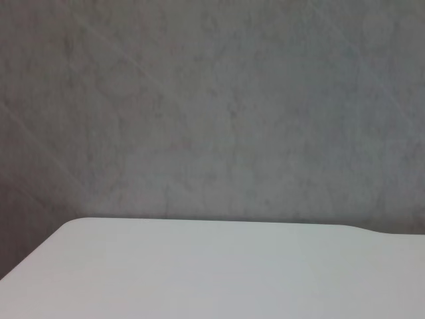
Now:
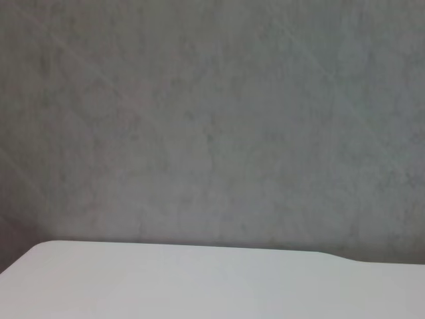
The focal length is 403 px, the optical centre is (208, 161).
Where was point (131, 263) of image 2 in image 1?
[160, 238]
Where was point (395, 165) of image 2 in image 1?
[420, 137]
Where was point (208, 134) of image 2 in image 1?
[232, 110]
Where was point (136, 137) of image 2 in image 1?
[160, 115]
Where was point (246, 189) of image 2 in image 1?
[270, 164]
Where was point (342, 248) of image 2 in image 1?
[367, 221]
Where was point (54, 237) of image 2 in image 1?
[83, 215]
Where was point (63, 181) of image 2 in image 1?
[90, 160]
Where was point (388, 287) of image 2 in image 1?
[415, 257]
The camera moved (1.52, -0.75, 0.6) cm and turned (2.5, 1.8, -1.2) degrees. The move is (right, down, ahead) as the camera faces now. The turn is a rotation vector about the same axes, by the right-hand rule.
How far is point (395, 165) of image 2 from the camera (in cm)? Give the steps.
Match in image 1: (420, 137)
Lens distortion: small
With the camera's turn undone = (420, 137) rotated by (-2.5, -1.8, 1.2) degrees = (404, 159)
Disparity in x = 404 - 395 = 9 px, too small to triangulate
Depth by eye ≈ 51.9 cm
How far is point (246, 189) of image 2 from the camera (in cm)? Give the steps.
Match in image 1: (270, 164)
Lens distortion: small
With the camera's turn undone = (270, 164) rotated by (-2.5, -1.8, 1.2) degrees = (257, 183)
Disparity in x = 257 - 246 = 11 px
Pixels from centre = 257 - 208 = 49 px
Depth = (focal length · move right - pixels from centre · move ahead) / disparity = (403 · 1.52 - 49 · 0.6) / 11 = (612.56 - 29.4) / 11 = 583.16 / 11 = 53.0 cm
